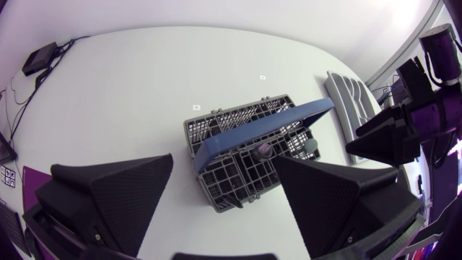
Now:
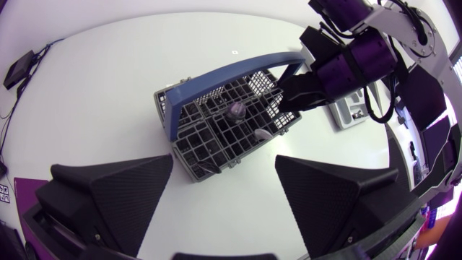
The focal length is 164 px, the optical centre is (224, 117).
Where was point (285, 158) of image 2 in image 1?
on the gripper
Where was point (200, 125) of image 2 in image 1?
[227, 160]
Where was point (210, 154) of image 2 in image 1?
[233, 188]
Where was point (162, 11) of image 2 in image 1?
[192, 23]
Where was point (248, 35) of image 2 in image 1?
[277, 59]
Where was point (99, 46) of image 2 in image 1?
[125, 52]
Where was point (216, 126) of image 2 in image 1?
[242, 162]
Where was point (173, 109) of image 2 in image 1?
[210, 156]
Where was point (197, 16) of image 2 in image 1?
[227, 34]
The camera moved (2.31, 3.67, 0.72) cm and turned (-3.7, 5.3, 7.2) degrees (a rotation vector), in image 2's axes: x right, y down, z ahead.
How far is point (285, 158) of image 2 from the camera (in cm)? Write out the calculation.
Match in image 1: it moves with the camera, so can't triangulate
Estimated depth ≈ 9.2 cm
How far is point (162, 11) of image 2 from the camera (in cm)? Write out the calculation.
Match in image 1: (192, 23)
Lens distortion: too large to triangulate
Estimated depth ≈ 51.6 cm
